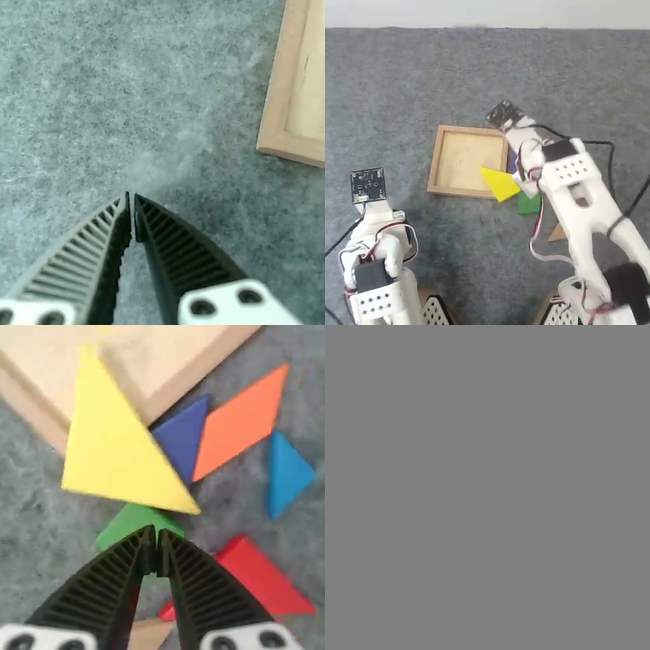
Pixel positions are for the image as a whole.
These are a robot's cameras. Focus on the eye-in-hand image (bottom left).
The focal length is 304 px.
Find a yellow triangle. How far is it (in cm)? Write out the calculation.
Location: (116, 453)
Edge pixels: (61, 483), (146, 427)
Apparent size = sqrt((146 - 61)**2 + (483 - 427)**2) = 102 px
Real size ~ 4.6 cm
Depth = focal length * real size / apparent size = 304 * 4.6 / 102 = 13.7 cm
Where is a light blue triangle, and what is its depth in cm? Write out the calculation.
Location: (285, 473)
Edge pixels: (269, 474), (315, 477)
Apparent size = sqrt((315 - 269)**2 + (477 - 474)**2) = 46 px
Real size ~ 2.5 cm
Depth = focal length * real size / apparent size = 304 * 2.5 / 46 = 16.5 cm
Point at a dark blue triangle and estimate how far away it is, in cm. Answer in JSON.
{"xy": [183, 436], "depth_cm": 15.4}
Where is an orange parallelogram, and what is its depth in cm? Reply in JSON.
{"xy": [241, 420], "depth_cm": 15.5}
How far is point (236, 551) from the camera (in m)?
0.172
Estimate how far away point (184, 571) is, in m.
0.106
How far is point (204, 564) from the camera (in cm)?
10.6
